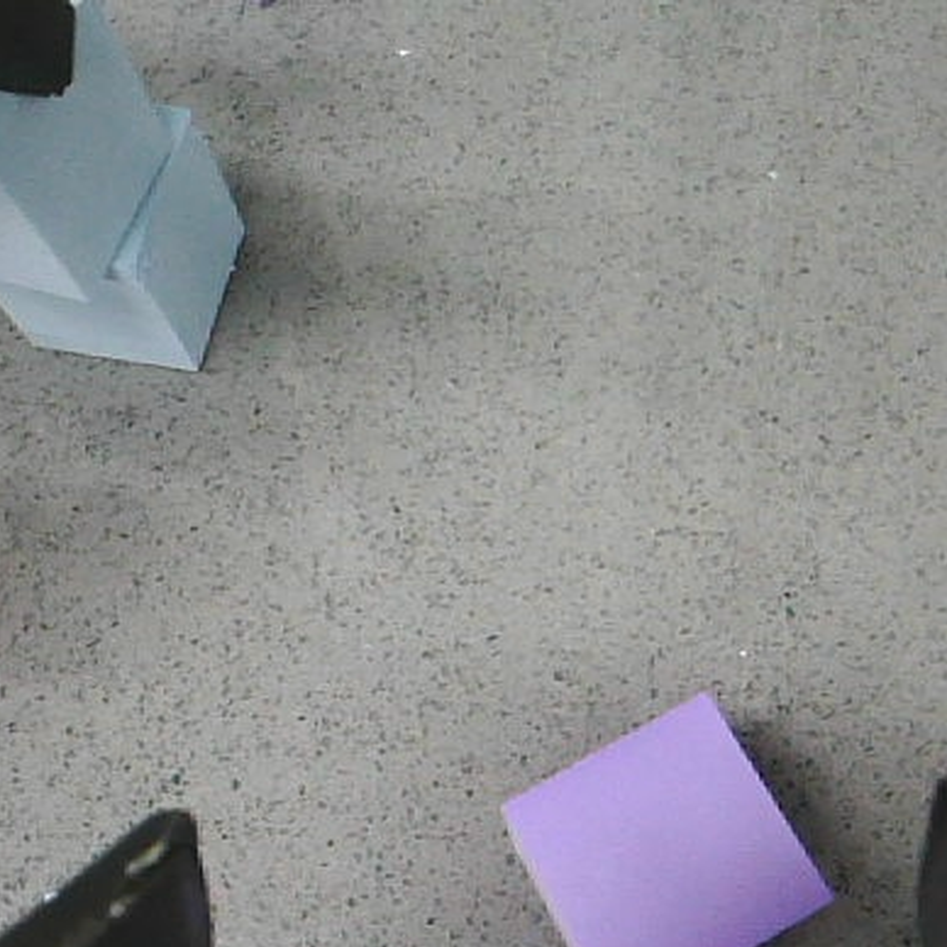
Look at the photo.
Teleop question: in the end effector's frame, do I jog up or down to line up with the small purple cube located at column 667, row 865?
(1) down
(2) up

1

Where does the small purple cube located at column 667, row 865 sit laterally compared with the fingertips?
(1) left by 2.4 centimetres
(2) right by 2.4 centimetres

2

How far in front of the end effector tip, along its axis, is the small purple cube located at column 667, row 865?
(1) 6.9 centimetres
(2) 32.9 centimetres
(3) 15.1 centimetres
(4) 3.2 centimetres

3

